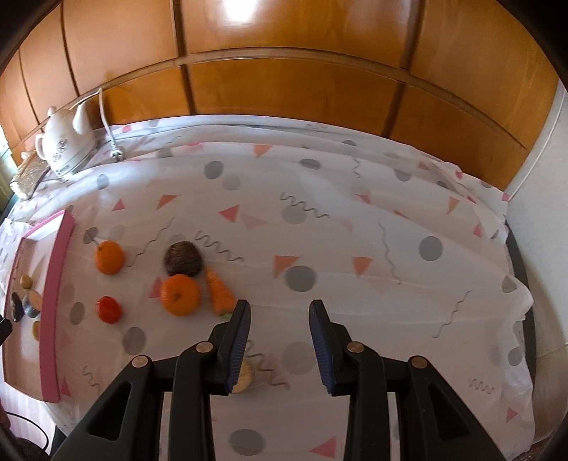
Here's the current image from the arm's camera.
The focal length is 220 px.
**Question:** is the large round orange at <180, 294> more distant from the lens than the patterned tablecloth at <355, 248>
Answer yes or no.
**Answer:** No.

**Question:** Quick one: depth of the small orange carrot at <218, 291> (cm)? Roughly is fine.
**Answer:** Roughly 19 centimeters.

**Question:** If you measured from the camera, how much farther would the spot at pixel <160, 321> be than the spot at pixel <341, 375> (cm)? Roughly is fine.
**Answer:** Roughly 12 centimeters.

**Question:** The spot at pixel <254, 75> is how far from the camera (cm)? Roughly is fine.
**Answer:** Roughly 29 centimeters.

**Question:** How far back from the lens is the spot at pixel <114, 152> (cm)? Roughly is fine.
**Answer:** Roughly 31 centimeters.

